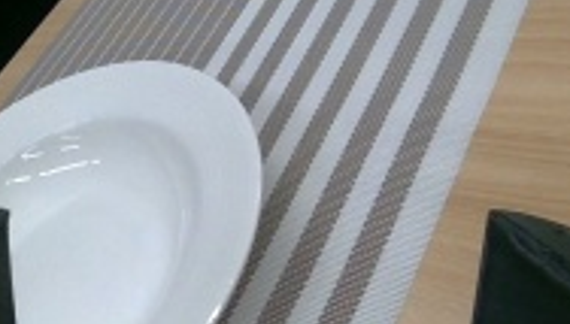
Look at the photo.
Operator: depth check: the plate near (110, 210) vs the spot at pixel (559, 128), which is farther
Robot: the plate near (110, 210)
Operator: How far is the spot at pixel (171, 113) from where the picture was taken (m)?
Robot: ~0.290 metres
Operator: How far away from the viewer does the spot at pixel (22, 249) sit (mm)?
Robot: ~313 millimetres
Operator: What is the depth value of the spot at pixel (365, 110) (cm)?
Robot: ~29.3 centimetres
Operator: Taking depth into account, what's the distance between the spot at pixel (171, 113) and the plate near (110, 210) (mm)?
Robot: ~59 millimetres
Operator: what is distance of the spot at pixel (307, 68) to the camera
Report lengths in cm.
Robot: ~32.5 centimetres
